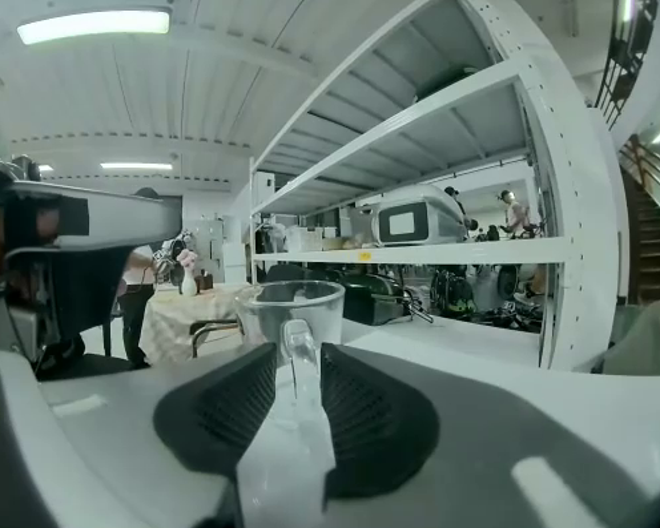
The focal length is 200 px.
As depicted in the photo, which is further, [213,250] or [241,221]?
[241,221]

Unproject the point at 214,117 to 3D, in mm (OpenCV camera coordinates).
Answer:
(-1442, -1881, 1936)

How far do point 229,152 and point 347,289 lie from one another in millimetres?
3052

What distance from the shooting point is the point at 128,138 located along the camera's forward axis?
1.73 metres

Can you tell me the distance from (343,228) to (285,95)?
421.8cm

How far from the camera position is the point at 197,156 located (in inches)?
111.14

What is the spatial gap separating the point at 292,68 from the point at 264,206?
1.29 m

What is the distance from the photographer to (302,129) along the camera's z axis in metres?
1.12

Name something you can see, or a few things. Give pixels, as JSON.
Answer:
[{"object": "cup", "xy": [288, 302]}]

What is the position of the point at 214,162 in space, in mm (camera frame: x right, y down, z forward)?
(-2196, -1948, 3207)

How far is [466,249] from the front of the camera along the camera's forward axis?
1.432ft

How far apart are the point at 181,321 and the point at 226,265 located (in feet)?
10.11

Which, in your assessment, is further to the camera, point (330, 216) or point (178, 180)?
point (330, 216)

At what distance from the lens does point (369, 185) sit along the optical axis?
3.967ft

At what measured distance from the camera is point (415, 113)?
0.48 meters

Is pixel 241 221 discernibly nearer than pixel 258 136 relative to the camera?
No

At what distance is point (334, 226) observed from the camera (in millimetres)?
5817

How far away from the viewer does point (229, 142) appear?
2.61m
